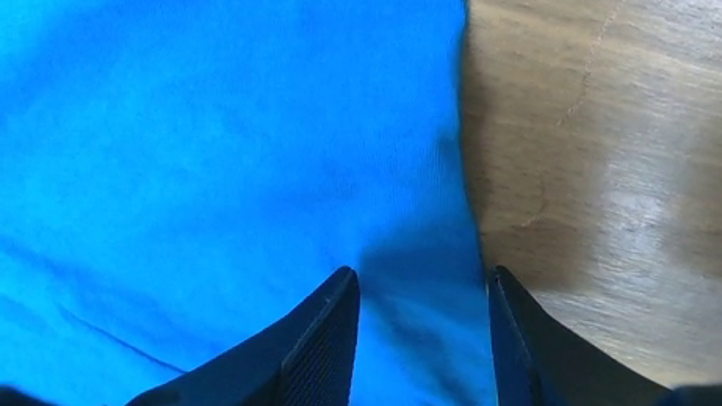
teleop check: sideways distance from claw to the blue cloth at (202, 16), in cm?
Compared with the fingertips, the blue cloth sits off to the side by 4.6 cm to the left.
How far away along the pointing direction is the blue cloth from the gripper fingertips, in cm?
Along the tool axis, the blue cloth sits beyond the tool tip by 3.3 cm.
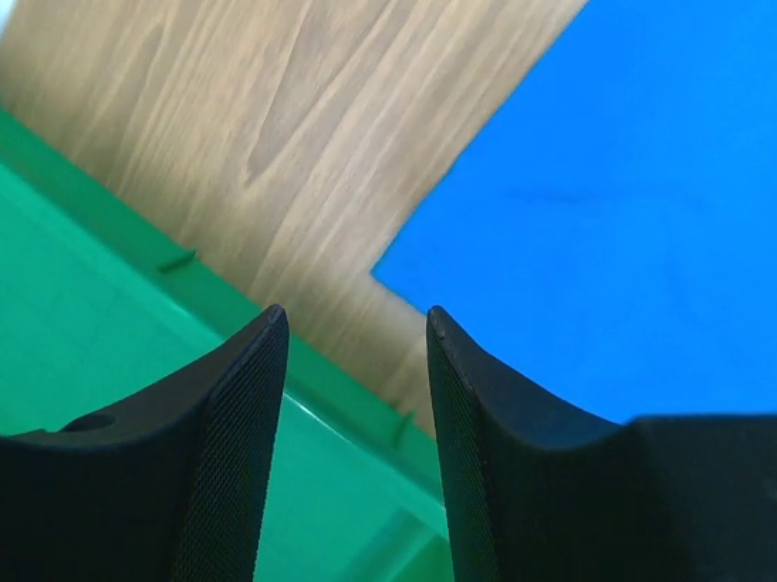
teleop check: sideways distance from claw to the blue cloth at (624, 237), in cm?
Compared with the fingertips, the blue cloth sits off to the side by 10.7 cm to the right.
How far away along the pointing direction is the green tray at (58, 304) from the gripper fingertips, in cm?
Along the tool axis, the green tray sits beyond the tool tip by 8.2 cm.
